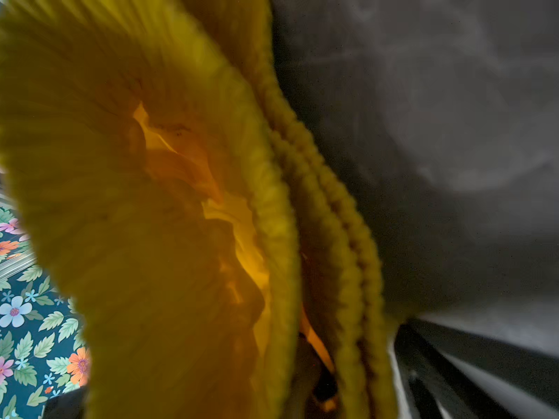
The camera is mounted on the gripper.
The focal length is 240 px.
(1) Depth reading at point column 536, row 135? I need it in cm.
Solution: 3.5 cm
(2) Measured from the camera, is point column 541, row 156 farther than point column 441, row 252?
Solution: no
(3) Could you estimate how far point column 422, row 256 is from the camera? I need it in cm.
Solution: 6.8 cm
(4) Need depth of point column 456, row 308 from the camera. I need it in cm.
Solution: 6.8 cm
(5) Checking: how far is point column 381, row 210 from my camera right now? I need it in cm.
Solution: 7.0 cm
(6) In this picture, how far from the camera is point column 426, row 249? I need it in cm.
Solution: 6.4 cm
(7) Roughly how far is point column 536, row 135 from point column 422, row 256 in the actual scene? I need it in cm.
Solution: 4.0 cm
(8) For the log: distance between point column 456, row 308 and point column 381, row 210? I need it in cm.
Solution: 3.4 cm
